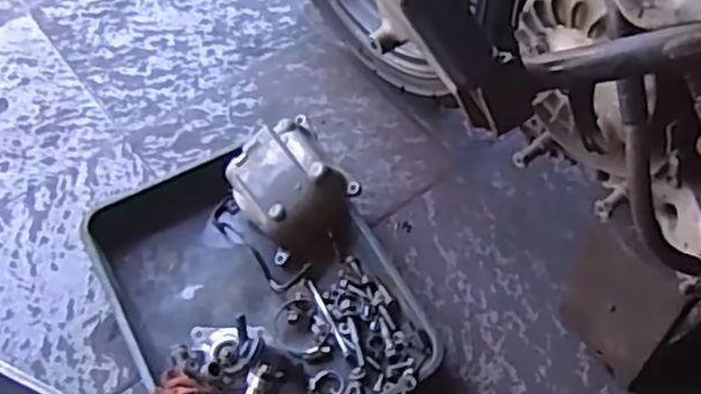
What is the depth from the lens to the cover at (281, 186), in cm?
83.6
